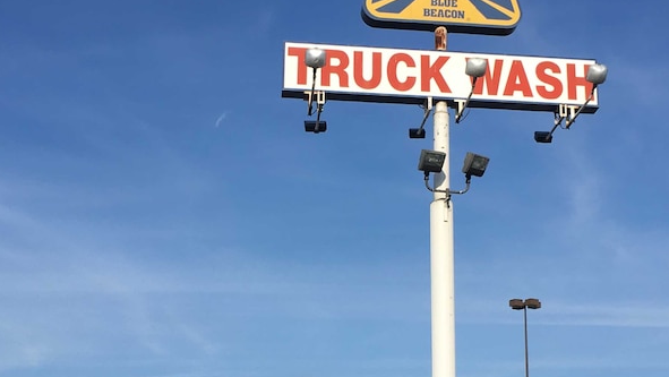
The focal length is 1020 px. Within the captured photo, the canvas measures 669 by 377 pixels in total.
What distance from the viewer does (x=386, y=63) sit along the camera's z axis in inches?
791

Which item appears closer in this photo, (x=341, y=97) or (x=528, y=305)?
(x=341, y=97)

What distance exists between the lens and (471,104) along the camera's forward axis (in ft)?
66.4

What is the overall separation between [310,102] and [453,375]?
230 inches

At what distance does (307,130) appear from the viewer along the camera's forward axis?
20.1m

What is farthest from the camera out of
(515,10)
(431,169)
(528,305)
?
(528,305)

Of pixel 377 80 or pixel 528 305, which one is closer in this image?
pixel 377 80

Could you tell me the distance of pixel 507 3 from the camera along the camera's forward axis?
71.0ft

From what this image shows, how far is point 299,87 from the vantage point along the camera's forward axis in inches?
779

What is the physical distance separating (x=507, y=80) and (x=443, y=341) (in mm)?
5456

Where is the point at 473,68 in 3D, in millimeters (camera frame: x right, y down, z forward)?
(2461, -2121, 18008)

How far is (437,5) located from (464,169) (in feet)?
15.2

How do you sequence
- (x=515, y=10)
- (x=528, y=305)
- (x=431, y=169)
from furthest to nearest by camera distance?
(x=528, y=305)
(x=515, y=10)
(x=431, y=169)

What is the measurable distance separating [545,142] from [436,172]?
2992mm

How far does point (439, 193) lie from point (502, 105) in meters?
2.64

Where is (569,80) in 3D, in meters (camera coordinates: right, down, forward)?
(4.74, -2.16, 20.44)

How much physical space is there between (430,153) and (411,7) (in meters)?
4.60

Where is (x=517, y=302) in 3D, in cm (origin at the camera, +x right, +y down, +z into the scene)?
(829, 517, 4615)

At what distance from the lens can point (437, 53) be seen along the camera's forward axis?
20325mm

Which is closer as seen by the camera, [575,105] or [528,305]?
[575,105]

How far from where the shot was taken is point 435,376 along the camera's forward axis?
59.9 ft

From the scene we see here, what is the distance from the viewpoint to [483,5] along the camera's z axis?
70.5ft

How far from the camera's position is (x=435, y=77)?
20.1 metres
